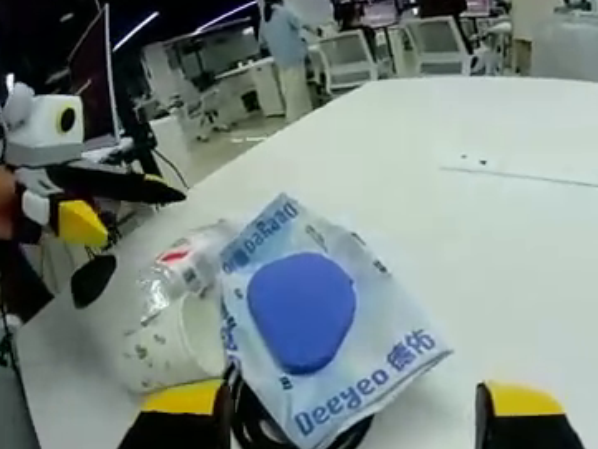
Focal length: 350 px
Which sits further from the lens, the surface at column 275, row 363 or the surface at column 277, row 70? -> The surface at column 277, row 70
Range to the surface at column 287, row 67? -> Roughly 11.2 feet
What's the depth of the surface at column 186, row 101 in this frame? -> Roughly 15.7 feet
